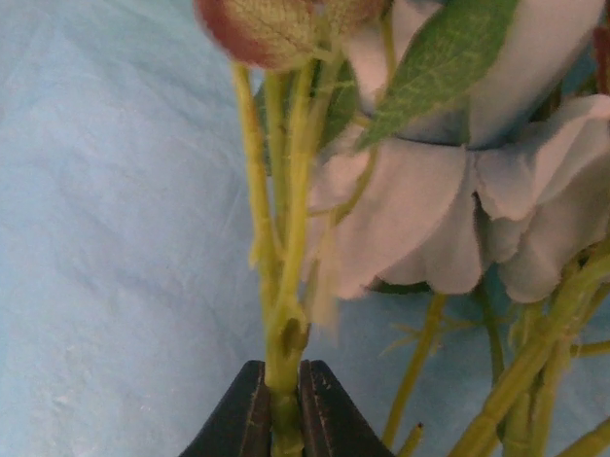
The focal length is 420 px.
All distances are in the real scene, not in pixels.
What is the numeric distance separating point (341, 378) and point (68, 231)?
3.28 inches

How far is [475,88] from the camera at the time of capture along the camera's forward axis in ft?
0.223

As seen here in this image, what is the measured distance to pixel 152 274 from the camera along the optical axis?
109 mm

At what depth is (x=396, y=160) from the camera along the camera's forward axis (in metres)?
0.077

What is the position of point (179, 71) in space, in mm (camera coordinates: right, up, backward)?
(-37, 46, -120)

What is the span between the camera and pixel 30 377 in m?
0.104

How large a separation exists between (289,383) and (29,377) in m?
0.073

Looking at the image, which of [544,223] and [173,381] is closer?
[544,223]

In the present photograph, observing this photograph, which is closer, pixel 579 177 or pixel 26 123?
pixel 579 177

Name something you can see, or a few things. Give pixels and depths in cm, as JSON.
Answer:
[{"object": "pale-blue blossom", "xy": [452, 211], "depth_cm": 7.2}]

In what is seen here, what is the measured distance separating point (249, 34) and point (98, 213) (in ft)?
0.216

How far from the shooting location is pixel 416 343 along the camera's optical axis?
0.103 meters

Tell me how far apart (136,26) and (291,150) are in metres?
0.078

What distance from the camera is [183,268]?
0.357ft

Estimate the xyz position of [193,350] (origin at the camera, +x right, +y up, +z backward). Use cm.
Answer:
(-2.9, -3.1, -10.4)

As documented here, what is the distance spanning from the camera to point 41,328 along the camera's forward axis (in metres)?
0.107

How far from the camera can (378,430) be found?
3.92 inches
